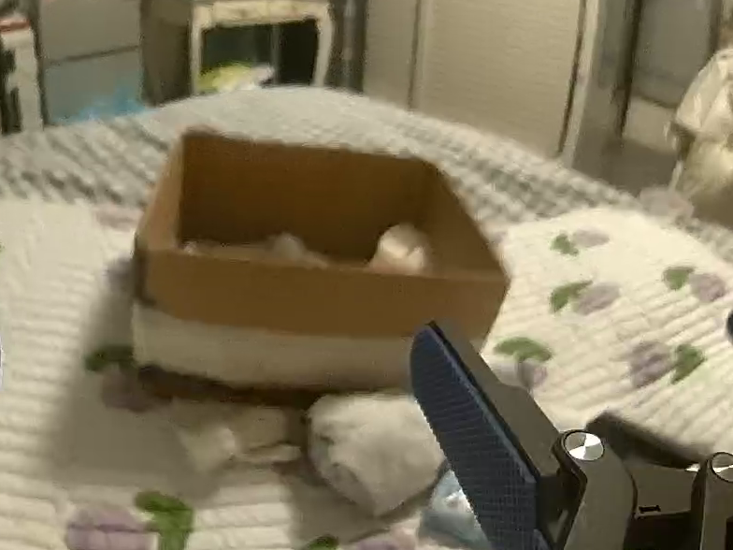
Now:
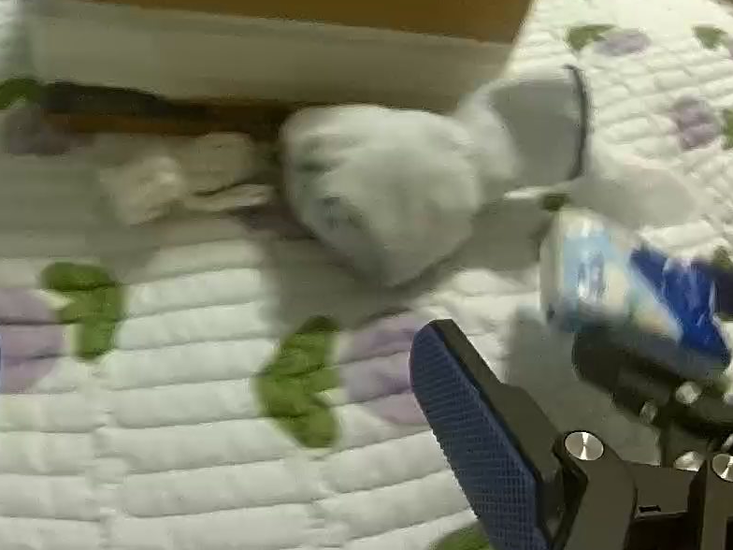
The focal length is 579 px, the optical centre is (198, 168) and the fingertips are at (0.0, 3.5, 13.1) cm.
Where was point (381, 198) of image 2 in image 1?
[370, 462]
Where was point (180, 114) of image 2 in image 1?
[235, 393]
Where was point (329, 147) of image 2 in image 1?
[338, 428]
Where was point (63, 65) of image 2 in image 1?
[153, 353]
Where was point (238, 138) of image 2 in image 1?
[277, 412]
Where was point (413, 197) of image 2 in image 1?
[392, 461]
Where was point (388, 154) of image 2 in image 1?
[376, 435]
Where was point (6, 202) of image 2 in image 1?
[107, 445]
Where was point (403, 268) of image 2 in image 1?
[384, 504]
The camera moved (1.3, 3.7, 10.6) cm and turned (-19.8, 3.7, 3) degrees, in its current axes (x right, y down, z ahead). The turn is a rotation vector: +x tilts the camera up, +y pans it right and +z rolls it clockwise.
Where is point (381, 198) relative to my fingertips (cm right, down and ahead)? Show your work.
Match in image 1: (370, 462)
Lens distortion: too large to triangulate
Estimated depth ≈ 18.3 cm
Right of the camera ≈ 6.0 cm
Down from the camera ≈ 1.0 cm
Offset = (right, down, depth) - fingertips = (6.0, 1.0, 18.3) - (0.0, 3.5, 13.1) = (6.0, -2.5, 5.2) cm
Is that point where the fingertips would close? no
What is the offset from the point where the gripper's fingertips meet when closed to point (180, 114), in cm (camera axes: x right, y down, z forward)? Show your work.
Match in image 1: (235, 393)
Lens distortion: too large to triangulate
Estimated depth ≈ 25.4 cm
Right of the camera = (x - centre x) · depth / focal length = (180 - 198) · 25.4 / 579 = -0.8 cm
Down from the camera = (y - centre y) · depth / focal length = (114 - 168) · 25.4 / 579 = -2.4 cm
Offset = (right, down, depth) - fingertips = (-0.8, -2.4, 25.4) - (0.0, 3.5, 13.1) = (-0.8, -5.9, 12.3) cm
Is that point where the fingertips would close? no
